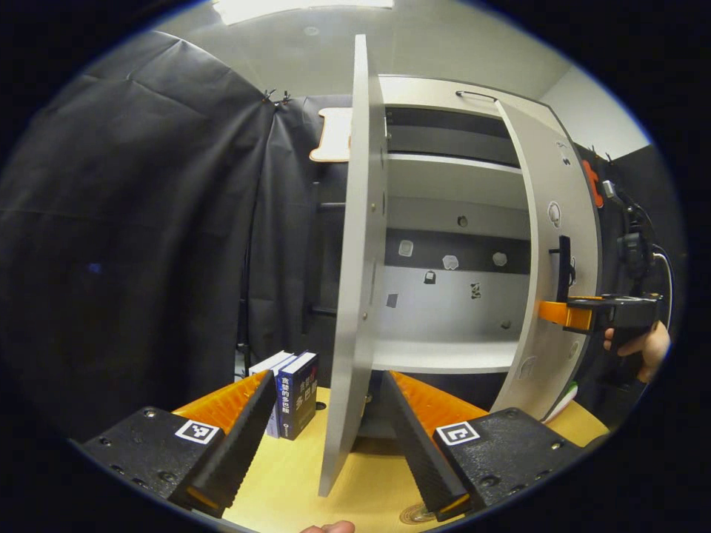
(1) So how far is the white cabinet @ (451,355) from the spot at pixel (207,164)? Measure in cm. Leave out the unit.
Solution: 82.1
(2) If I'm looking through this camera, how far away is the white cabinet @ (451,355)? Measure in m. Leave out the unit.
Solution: 0.460
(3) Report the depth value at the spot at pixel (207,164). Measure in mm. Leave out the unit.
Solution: 500
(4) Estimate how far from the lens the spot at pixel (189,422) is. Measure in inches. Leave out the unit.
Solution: 2.2
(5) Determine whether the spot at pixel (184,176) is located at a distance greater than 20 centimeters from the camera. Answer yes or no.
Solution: Yes.
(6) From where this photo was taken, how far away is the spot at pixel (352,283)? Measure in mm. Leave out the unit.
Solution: 154
